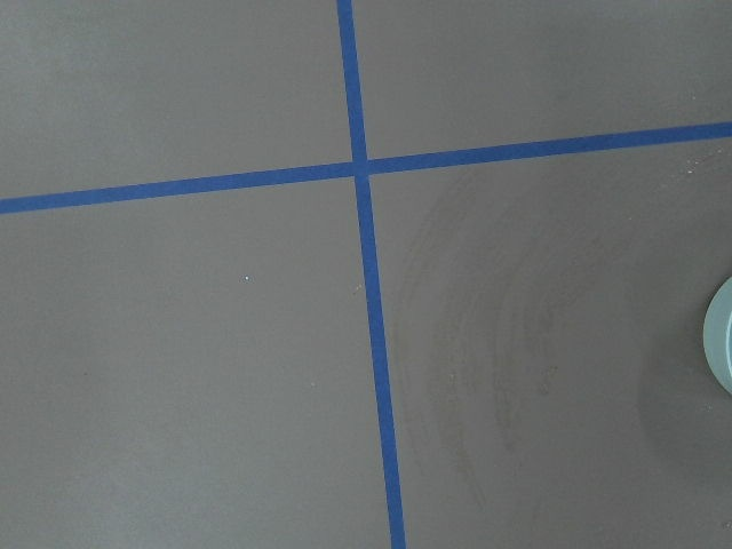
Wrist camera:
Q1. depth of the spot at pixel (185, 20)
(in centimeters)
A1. 36.7 centimeters

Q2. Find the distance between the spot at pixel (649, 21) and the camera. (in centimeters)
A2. 35.5 centimeters

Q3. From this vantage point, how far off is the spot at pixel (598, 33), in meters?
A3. 0.357 meters

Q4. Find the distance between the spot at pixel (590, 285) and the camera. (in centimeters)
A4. 35.9 centimeters

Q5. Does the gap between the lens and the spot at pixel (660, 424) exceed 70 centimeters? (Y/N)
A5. N

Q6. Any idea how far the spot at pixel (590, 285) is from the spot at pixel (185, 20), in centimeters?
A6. 33.2 centimeters

